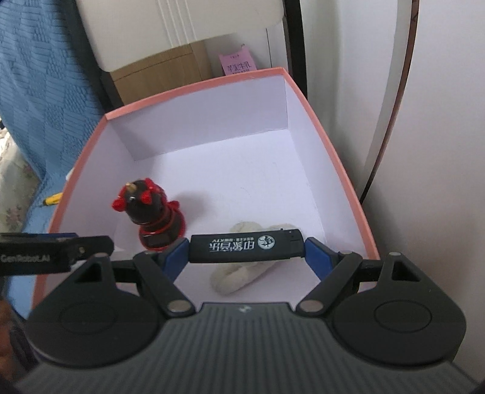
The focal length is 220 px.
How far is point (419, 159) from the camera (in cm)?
19.0
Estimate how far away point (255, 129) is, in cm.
36.3
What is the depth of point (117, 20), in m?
0.209
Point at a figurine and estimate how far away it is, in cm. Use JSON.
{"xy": [155, 215], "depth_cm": 24.3}
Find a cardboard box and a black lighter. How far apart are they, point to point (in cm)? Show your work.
Cardboard box: pixel (164, 73), depth: about 69.6 cm
Black lighter: pixel (245, 245), depth: about 12.4 cm
Offset across the image: about 54.1 cm
Depth offset = 69.6 - 12.4 = 57.2 cm
Distance = sqrt(offset across the image^2 + depth offset^2) = sqrt(54.1^2 + 57.2^2) = 78.7 cm
